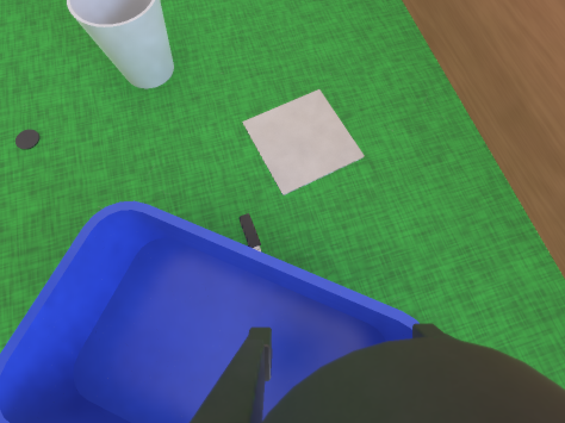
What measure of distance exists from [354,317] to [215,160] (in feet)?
0.710

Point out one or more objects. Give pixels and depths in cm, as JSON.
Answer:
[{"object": "coin", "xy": [28, 140], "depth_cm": 37.2}, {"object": "tile", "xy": [302, 141], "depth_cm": 37.5}, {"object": "cup", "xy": [129, 38], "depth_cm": 32.1}, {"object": "plug", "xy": [249, 231], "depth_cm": 33.6}, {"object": "bin", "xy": [166, 328], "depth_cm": 30.8}]

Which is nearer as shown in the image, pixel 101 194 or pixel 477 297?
pixel 477 297

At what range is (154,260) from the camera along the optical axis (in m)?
0.328

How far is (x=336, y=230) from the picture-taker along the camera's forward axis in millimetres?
344

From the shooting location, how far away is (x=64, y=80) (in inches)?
15.83

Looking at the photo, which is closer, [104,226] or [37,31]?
[104,226]

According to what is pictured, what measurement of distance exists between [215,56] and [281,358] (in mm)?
354

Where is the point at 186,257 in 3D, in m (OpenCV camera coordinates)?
(-0.094, 0.045, 0.329)

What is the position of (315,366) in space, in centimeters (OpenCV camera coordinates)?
(2.9, 13.7, 29.9)

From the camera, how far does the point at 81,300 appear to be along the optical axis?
0.273 m

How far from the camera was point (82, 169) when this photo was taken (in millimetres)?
363

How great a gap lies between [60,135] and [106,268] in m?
0.188

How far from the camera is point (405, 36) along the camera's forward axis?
0.431 metres

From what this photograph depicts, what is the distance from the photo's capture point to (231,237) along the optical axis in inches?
13.38

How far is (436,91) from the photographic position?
0.403m

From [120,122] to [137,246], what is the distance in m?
0.155

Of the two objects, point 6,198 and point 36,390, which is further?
point 6,198
